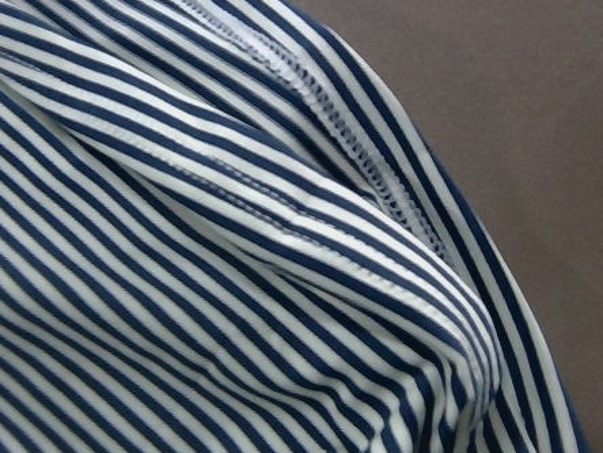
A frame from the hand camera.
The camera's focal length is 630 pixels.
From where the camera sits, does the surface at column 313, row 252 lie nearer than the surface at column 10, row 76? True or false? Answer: True.
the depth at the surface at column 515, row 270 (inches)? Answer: It's roughly 6.9 in from the lens.
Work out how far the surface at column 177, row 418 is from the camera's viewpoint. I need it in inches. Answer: It's 6.8 in away.
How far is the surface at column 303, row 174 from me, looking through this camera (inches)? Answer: Somewhere near 6.8 in.
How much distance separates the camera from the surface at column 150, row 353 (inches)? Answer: I'd say 6.9 in.
